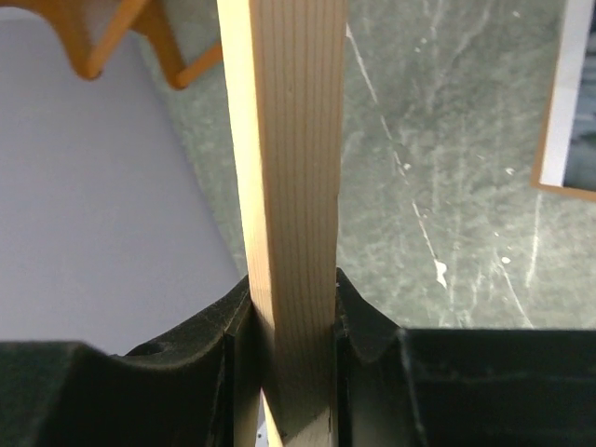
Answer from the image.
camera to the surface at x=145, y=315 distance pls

778 mm.

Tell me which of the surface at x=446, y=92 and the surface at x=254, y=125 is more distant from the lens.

The surface at x=446, y=92.

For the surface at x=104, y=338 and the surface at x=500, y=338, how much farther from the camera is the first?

702 mm.

